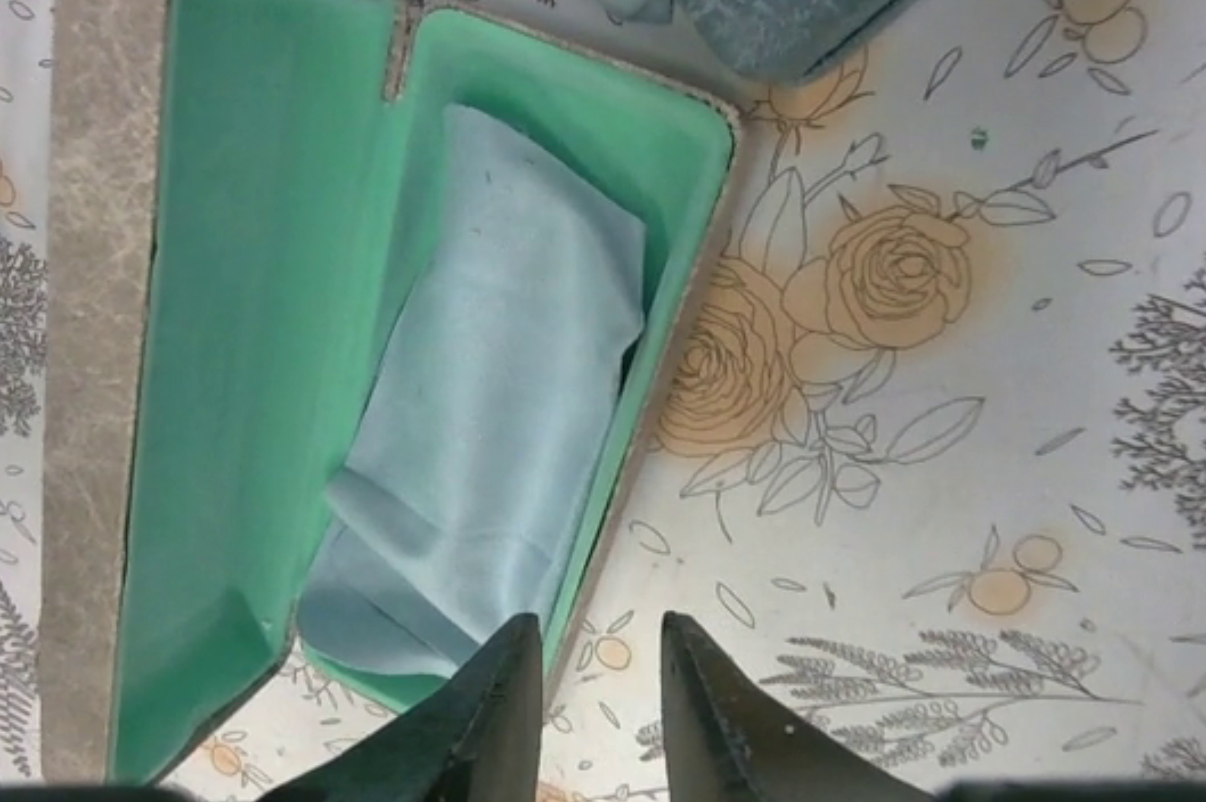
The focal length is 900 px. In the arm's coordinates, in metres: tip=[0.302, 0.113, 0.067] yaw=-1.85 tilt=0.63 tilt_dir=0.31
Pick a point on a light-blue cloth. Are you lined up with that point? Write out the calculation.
Light-blue cloth: at (457, 493)
Spot straight below the gripper: (696, 524)
Gap right in the image ≈ -0.053 m
Gap up in the image ≈ 0.007 m
Image right, in the arm's axes = (cos(yaw), sin(yaw)) = (cos(-1.85), sin(-1.85)) = (-0.276, -0.961)
Image up, in the arm's axes = (-sin(yaw), cos(yaw)) = (0.961, -0.276)
Move = gap right · image right + gap up · image up = -0.053 · (-0.276, -0.961) + 0.007 · (0.961, -0.276) = (0.021, 0.049) m
New position = tip + move = (0.302, 0.113) + (0.021, 0.049) = (0.323, 0.162) m
Length of the move = √(0.021² + 0.049²) = 0.053 m
Lined up (within 0.02 m)? 0.053 ≥ 0.02, so no
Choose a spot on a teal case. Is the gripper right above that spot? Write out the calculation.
Teal case: at (306, 99)
Spot straight below the gripper: (696, 524)
Gap right in the image ≈ -0.055 m
Gap up in the image ≈ 0.086 m
Image right, in the arm's axes = (cos(yaw), sin(yaw)) = (cos(-1.85), sin(-1.85)) = (-0.276, -0.961)
Image up, in the arm's axes = (-sin(yaw), cos(yaw)) = (0.961, -0.276)
Move = gap right · image right + gap up · image up = -0.055 · (-0.276, -0.961) + 0.086 · (0.961, -0.276) = (0.098, 0.029) m
New position = tip + move = (0.302, 0.113) + (0.098, 0.029) = (0.400, 0.142) m
Length of the move = √(0.098² + 0.029²) = 0.102 m
Lined up (within 0.02 m)? 0.102 ≥ 0.02, so no
